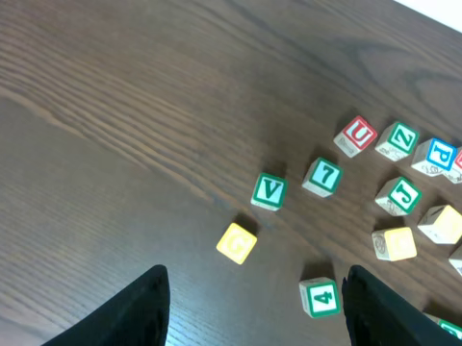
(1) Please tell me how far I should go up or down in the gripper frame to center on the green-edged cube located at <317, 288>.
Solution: 6.3 inches down
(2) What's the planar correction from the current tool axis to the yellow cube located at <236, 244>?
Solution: 0.7 inches to the left; 4.9 inches down
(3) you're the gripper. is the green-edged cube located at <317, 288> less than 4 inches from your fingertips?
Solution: No
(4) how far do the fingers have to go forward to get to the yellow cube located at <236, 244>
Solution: 6.8 inches
